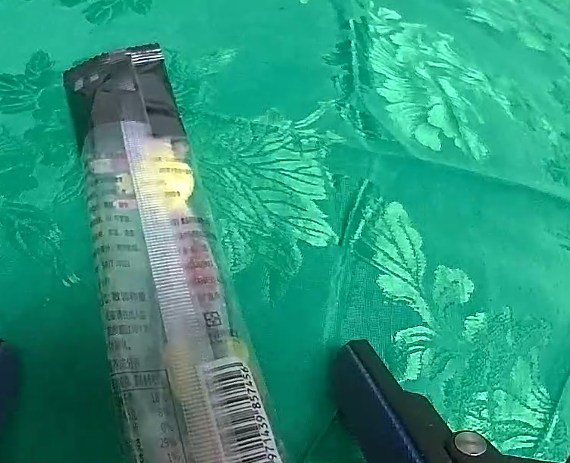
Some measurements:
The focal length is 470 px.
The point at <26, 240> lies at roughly 13 centimetres from the camera.
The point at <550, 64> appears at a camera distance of 27 centimetres.
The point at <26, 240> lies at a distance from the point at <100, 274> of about 3 centimetres.
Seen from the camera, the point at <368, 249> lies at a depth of 15 centimetres.
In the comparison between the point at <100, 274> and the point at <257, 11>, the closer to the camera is the point at <100, 274>.
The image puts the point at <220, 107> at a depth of 18 centimetres.
